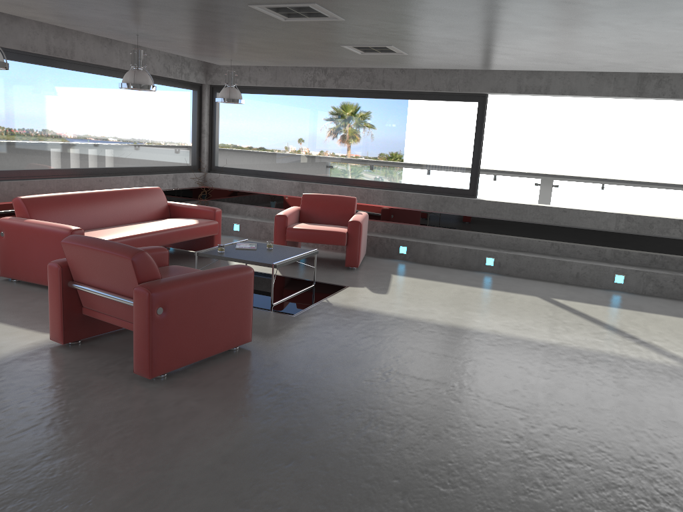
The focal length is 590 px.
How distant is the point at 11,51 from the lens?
6758 mm

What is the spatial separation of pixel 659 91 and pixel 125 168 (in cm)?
734

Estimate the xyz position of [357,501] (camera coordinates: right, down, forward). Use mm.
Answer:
(78, 1177, 2832)

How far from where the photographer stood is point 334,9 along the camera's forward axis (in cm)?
440

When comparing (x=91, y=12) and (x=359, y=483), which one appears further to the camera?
(x=91, y=12)

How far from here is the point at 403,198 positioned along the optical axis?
900 cm

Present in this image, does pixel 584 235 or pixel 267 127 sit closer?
pixel 584 235

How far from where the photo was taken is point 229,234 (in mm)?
9858

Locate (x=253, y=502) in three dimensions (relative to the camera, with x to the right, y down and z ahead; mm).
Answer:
(-414, 1156, 2773)

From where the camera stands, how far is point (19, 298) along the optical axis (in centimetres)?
568

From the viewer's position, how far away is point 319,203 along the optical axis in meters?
8.55

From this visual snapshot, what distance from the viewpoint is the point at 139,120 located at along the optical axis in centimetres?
889

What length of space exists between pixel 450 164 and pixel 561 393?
5140 mm

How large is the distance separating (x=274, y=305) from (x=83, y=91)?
427 centimetres

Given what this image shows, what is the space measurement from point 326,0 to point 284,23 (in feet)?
3.40

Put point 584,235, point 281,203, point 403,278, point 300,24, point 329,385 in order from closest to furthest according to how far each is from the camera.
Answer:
point 329,385, point 300,24, point 403,278, point 584,235, point 281,203

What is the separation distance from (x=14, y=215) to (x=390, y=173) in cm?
520

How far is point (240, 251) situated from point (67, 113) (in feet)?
10.7

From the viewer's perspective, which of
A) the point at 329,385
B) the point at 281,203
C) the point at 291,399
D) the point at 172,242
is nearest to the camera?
the point at 291,399

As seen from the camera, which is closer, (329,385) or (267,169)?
(329,385)

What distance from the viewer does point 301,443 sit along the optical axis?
334 cm

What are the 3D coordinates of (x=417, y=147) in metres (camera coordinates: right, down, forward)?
(1.15, -1.66, 9.00)

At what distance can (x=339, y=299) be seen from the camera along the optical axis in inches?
252
